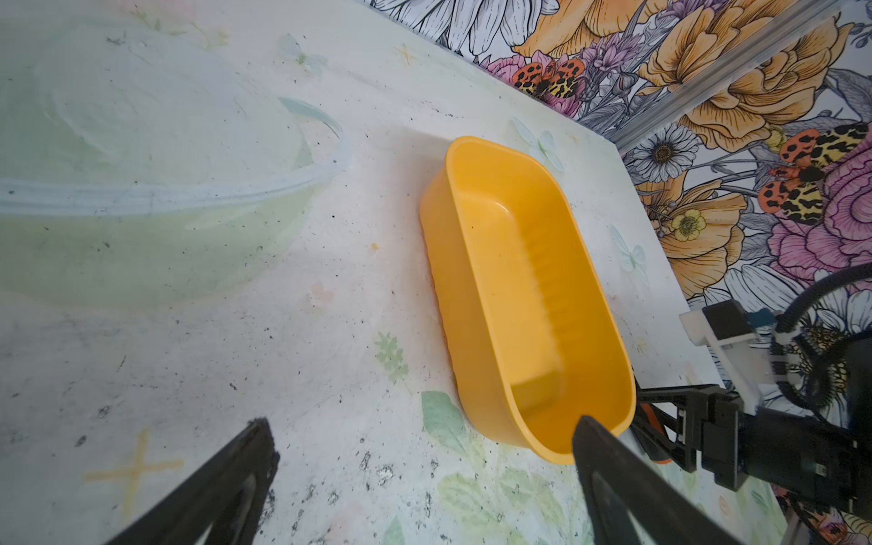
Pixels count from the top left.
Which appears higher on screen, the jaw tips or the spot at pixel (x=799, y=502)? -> the jaw tips
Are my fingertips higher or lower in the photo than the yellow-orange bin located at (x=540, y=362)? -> lower
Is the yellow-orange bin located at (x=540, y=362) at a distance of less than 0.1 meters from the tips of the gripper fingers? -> no
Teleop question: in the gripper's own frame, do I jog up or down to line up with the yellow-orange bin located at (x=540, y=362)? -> down
